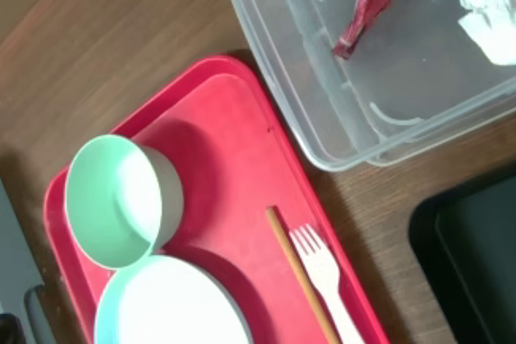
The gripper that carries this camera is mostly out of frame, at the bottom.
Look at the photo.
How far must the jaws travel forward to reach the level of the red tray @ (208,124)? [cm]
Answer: 35.2 centimetres
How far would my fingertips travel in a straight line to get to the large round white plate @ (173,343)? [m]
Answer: 0.420 metres
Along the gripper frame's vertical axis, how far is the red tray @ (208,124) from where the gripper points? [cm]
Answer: down by 9.6 centimetres
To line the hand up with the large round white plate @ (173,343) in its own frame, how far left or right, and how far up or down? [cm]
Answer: left by 9.4 centimetres; down by 28.9 centimetres
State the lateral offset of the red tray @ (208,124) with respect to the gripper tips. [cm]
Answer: left by 5.9 centimetres
